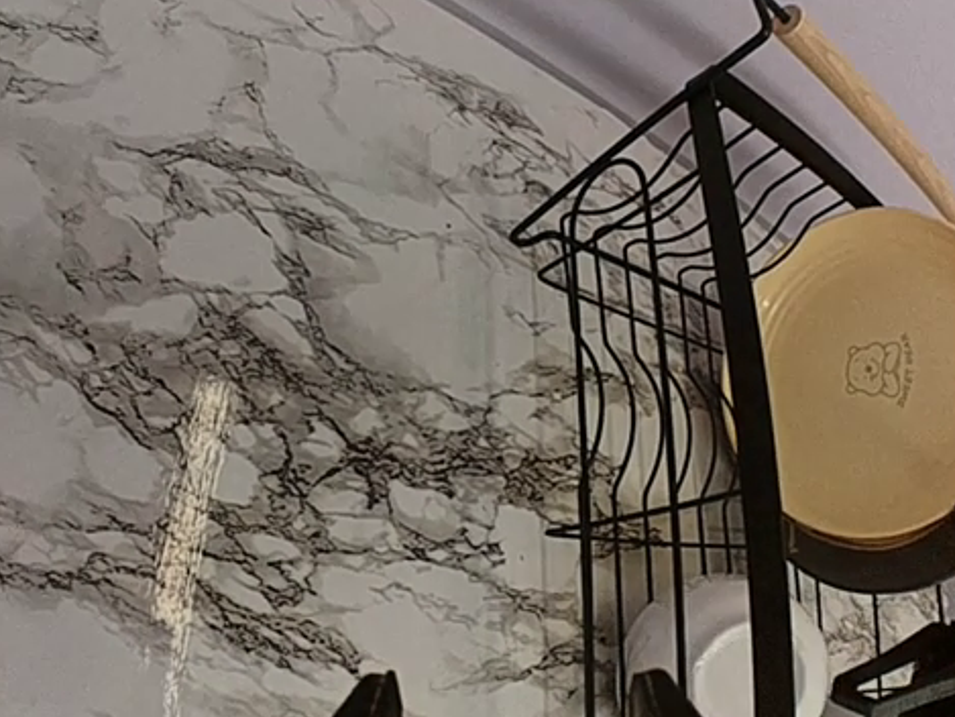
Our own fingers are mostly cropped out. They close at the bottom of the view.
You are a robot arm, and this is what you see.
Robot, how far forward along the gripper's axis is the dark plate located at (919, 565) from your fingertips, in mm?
202 mm or so.
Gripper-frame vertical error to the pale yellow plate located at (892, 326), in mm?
The gripper should go 49 mm down.
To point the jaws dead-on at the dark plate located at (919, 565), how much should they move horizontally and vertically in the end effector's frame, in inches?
It's 9.6 in right and 6.9 in down in the gripper's frame.
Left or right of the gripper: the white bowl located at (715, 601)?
Pretty sure it's right.
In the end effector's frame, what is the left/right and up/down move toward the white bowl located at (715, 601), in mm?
Go 102 mm right and 161 mm down.
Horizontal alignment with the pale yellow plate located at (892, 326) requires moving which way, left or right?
Right, no doubt.
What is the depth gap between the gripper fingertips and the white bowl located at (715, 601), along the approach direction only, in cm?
17.7 cm.
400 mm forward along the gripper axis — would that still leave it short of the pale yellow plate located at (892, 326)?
no
